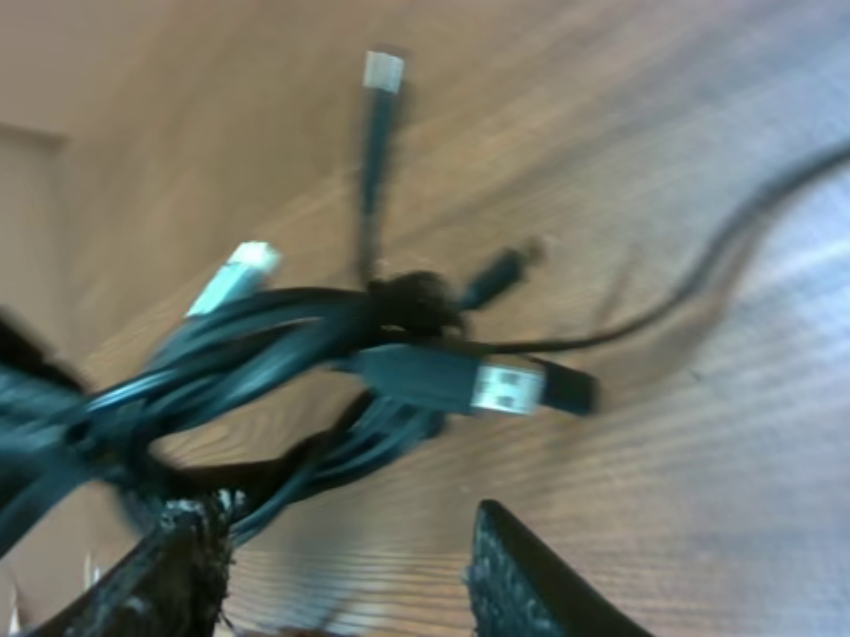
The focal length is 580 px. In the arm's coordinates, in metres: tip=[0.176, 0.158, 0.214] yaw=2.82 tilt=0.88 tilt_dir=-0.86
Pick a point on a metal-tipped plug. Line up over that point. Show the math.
Metal-tipped plug: at (528, 388)
Spot straight below the gripper: (728, 387)
Offset right in the image ~ 0.002 m
Offset up in the image ~ 0.017 m
Image right, in the arm's axes = (cos(yaw), sin(yaw)) = (cos(2.82), sin(2.82)) = (-0.949, 0.316)
Image up, in the arm's axes = (-sin(yaw), cos(yaw)) = (-0.316, -0.949)
Move = offset right * image right + offset up * image up = 0.002 * (-0.949, 0.316) + 0.017 * (-0.316, -0.949) = (-0.007, -0.016) m
Target = tip + move = (0.176, 0.158) + (-0.007, -0.016) = (0.169, 0.142) m
Length of the move = sqrt((-0.007)**2 + (-0.016)**2) = 0.017 m
Lined up before the move (within 0.02 m)? 0.017 < 0.02, so yes
